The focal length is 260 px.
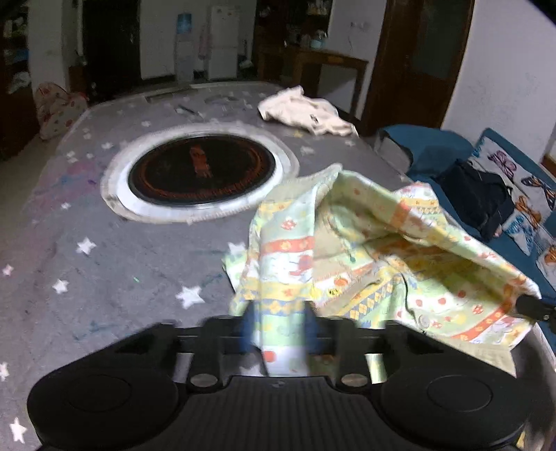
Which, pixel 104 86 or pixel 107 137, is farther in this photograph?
pixel 104 86

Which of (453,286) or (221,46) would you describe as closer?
(453,286)

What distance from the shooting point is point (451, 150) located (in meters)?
1.045

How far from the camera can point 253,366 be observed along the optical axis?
17.7cm

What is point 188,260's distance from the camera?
0.242 metres

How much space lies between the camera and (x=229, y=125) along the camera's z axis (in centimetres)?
49.3

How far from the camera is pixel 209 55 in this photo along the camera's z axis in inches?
127.63

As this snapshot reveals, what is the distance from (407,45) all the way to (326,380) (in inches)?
104.54

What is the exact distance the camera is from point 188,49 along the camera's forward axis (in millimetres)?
3212

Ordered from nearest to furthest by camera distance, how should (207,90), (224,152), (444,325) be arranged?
(444,325)
(224,152)
(207,90)

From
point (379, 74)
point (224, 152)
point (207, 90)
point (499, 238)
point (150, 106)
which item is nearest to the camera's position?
point (224, 152)

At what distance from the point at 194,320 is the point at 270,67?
9.278 ft

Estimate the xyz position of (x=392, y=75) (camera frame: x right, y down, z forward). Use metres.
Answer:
(1.034, -1.554, 1.835)

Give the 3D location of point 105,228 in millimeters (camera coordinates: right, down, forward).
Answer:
(-209, -19, 259)

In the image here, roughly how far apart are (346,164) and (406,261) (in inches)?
9.90

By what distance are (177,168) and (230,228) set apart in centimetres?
16.9

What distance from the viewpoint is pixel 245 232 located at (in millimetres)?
277

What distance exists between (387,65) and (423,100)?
0.472 metres

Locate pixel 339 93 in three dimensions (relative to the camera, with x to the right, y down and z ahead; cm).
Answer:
(64.7, -162.7, 239.2)

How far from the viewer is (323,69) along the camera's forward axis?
245.8 centimetres

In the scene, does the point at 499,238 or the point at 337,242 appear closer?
the point at 337,242

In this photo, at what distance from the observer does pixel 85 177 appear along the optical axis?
1.086 ft

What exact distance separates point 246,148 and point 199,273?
0.907 feet
